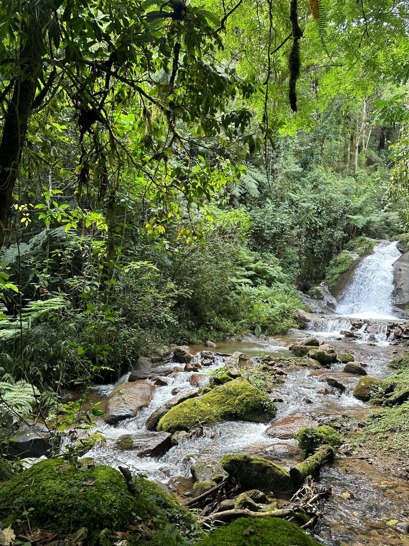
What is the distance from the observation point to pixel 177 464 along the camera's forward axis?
452 cm

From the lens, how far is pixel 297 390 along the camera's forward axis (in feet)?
23.0

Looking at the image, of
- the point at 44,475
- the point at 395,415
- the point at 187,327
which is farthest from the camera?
the point at 187,327

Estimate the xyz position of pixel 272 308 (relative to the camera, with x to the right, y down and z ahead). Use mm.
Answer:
(2534, 1302, 13389)

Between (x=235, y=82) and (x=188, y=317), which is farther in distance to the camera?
(x=188, y=317)

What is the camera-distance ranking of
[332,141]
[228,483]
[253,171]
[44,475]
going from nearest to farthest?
[44,475]
[228,483]
[253,171]
[332,141]

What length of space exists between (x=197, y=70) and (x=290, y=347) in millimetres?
9435

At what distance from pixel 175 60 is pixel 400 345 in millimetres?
10750

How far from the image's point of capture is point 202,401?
5869 millimetres

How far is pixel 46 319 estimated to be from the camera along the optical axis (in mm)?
6277

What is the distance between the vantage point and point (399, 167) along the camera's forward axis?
766 cm

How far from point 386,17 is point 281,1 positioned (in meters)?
1.55

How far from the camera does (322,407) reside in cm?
620

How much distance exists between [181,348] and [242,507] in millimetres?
5895

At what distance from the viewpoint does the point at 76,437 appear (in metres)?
2.57

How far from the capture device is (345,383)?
7.31 m

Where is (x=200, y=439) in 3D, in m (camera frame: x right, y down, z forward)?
(-0.06, 2.33, 5.07)

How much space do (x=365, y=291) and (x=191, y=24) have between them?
16.2 meters

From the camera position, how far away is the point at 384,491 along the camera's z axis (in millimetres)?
3810

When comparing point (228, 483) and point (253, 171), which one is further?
point (253, 171)

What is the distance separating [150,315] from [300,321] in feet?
24.8

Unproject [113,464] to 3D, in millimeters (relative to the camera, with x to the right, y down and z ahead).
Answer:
(-1100, 2312, 4365)

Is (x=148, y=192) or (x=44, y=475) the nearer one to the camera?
(x=44, y=475)
